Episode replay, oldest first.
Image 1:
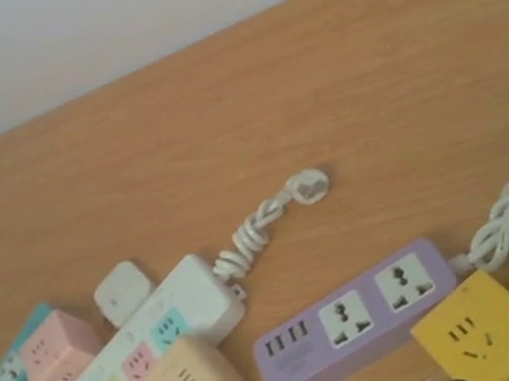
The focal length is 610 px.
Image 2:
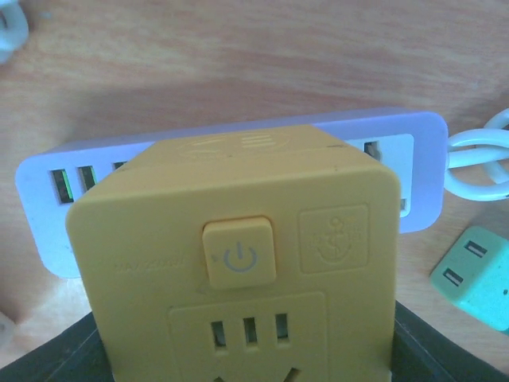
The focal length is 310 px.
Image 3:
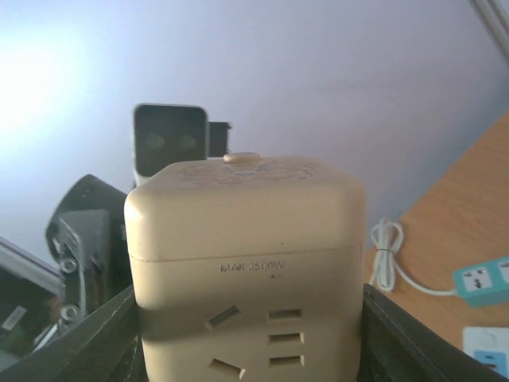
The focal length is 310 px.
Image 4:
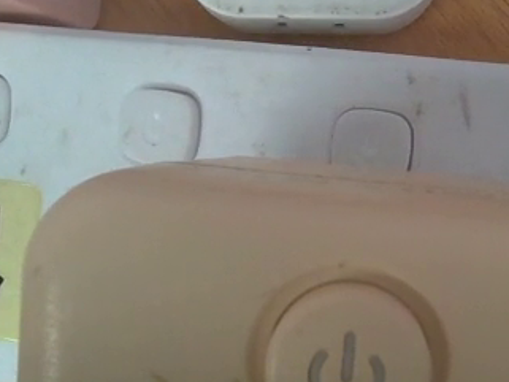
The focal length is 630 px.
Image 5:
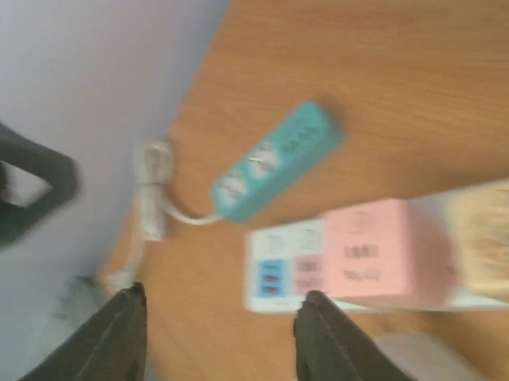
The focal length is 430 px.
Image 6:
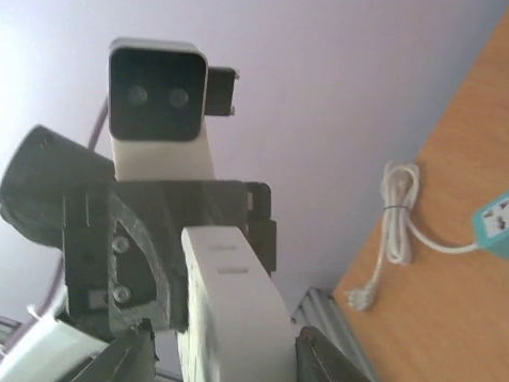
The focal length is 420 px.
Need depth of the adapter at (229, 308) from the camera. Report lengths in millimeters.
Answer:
89 mm or so.
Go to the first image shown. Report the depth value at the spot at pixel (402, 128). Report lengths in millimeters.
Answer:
It's roughly 540 mm from the lens.
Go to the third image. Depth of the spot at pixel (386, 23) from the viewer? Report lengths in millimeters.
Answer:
609 mm.
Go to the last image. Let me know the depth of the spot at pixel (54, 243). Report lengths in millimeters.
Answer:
Roughly 274 mm from the viewpoint.
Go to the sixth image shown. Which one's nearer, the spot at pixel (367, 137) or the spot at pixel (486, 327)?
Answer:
That's the spot at pixel (486, 327).
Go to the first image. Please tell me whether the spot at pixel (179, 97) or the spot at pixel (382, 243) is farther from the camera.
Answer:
The spot at pixel (179, 97), by depth.
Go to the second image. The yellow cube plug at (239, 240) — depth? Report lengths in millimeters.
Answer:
About 55 mm.
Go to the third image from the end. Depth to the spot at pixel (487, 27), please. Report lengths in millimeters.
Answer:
Depth: 135 mm.
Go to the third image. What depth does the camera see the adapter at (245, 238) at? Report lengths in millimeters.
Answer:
About 71 mm.
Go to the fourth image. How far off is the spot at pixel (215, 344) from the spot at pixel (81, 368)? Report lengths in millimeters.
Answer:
Approximately 13 mm.
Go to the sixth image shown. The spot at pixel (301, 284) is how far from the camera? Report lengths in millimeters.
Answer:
Approximately 784 mm.
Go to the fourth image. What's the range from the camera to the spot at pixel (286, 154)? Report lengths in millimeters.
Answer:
It's 118 mm away.
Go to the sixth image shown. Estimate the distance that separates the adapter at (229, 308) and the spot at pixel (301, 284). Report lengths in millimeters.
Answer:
I'd say 716 mm.
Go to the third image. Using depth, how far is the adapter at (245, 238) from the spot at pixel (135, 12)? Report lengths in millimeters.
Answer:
Somewhere around 611 mm.
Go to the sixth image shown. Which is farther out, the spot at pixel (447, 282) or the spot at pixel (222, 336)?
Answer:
The spot at pixel (447, 282), by depth.
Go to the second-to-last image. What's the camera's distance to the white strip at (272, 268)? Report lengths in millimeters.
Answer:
Its depth is about 402 mm.
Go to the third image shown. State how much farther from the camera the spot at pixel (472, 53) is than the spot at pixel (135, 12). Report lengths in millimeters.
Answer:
Around 109 mm deeper.
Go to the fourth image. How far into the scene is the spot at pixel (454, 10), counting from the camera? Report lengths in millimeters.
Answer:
I'd estimate 137 mm.
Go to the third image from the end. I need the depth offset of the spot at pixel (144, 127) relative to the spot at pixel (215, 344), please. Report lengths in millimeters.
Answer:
The spot at pixel (144, 127) sits 68 mm further back.
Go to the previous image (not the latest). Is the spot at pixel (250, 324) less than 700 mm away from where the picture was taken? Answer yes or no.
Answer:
Yes
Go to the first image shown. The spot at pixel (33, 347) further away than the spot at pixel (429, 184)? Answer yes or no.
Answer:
Yes
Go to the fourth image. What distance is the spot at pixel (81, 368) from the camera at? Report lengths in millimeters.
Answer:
Roughly 60 mm.
